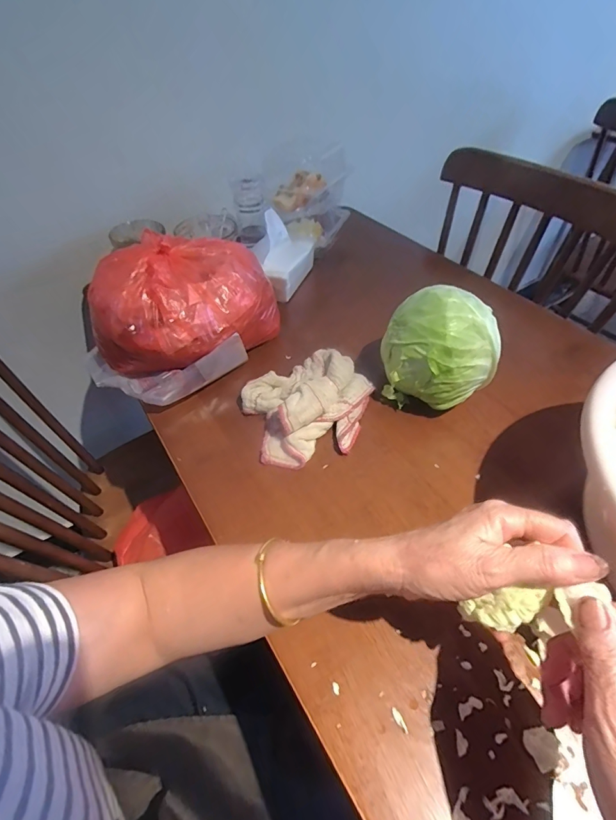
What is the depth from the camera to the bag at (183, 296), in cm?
50.3
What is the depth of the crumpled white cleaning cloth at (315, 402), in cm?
46.3
